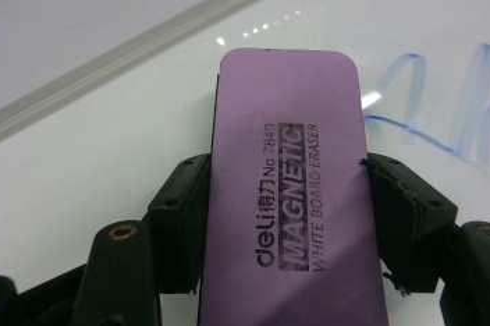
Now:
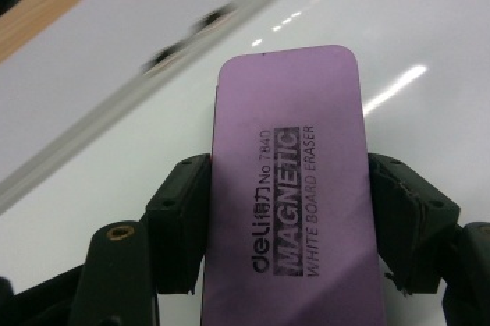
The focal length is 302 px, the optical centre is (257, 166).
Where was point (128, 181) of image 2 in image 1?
[208, 89]
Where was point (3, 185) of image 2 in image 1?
[51, 86]
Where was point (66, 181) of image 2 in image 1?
[132, 86]
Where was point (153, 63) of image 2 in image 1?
out of view
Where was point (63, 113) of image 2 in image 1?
[115, 28]
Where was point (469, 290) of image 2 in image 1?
on the gripper
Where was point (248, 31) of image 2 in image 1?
out of view
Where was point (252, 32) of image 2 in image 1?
out of view
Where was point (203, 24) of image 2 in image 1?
out of view
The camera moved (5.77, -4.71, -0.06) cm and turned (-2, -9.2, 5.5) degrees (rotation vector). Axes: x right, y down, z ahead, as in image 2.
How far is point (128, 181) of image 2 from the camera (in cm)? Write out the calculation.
Match in image 1: (208, 89)
Lens distortion: small
Without the rotation = (208, 89) rotated by (2, 9.2, -5.5) degrees = (249, 82)
Shift in x = 249 − 128 = 121 px
Pixels from centre = 249 − 257 = -8 px
Depth = (focal length × move right − pixels from centre × move ahead) / shift = (302 × 5.77 − (-8) × (-0.06)) / 121 = (1742.54 − 0.48) / 121 = 1742.06 / 121 = 14.4 cm
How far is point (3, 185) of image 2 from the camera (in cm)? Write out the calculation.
Match in image 1: (51, 86)
Lens distortion: small
Without the rotation = (51, 86) rotated by (2, 9.2, -5.5) degrees = (108, 99)
Shift in x = 108 − 3 = 105 px
Pixels from centre = 108 − 257 = -149 px
Depth = (focal length × move right − pixels from centre × move ahead) / shift = (302 × 5.77 − (-149) × (-0.06)) / 105 = (1742.54 − 8.94) / 105 = 1733.6 / 105 = 16.5 cm
